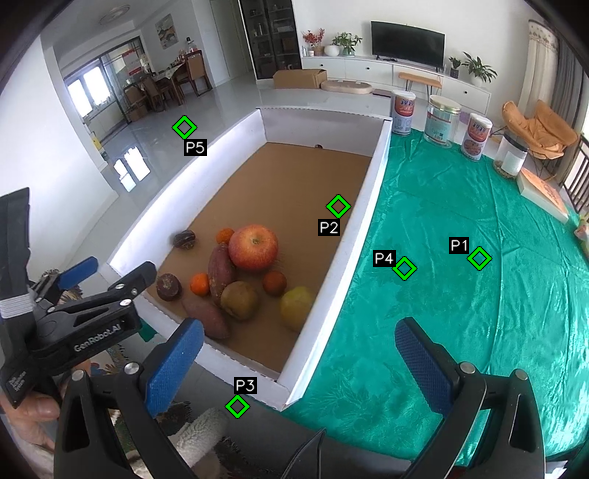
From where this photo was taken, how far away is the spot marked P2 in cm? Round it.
37
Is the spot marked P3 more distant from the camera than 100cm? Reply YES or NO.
NO
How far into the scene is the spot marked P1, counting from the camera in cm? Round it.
28
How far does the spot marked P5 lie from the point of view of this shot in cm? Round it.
216
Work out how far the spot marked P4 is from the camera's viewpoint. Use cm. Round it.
30
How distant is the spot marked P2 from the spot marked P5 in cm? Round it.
270
